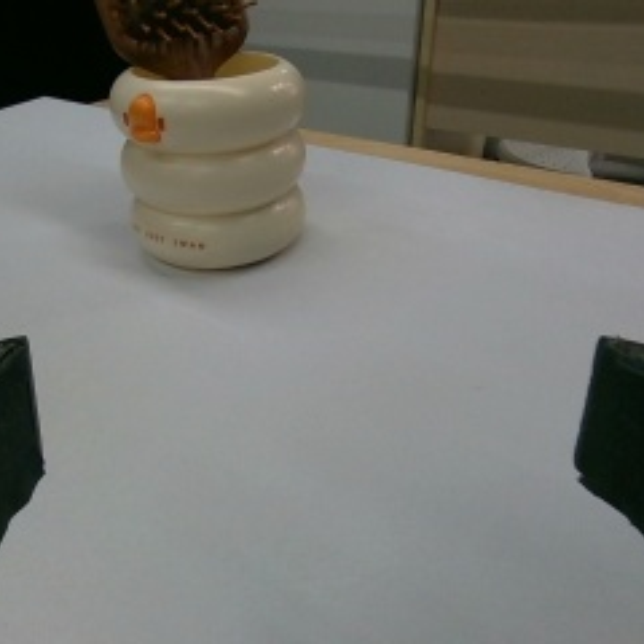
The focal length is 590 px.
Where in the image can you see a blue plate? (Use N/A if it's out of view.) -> N/A
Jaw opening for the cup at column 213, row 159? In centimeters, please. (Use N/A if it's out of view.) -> 9.5
